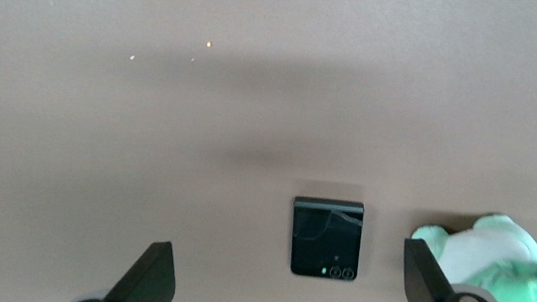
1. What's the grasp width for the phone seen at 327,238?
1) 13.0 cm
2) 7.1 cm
2
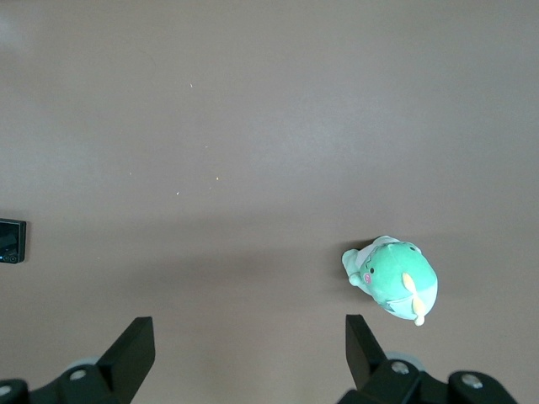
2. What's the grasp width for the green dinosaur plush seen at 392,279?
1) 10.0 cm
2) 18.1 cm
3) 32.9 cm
1
